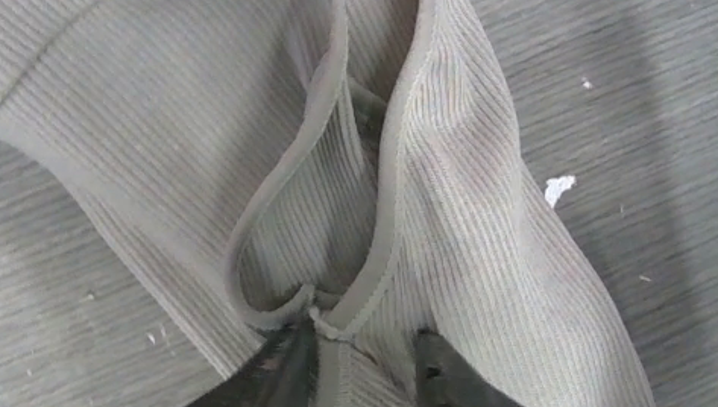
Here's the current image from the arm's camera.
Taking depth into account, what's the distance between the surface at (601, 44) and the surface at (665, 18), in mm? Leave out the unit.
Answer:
18
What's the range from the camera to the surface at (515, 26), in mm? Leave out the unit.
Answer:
160
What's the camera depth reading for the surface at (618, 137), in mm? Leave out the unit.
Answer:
169
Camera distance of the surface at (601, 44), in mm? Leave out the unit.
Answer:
165
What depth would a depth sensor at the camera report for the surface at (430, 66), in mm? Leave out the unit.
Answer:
152
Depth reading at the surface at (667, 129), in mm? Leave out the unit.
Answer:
171
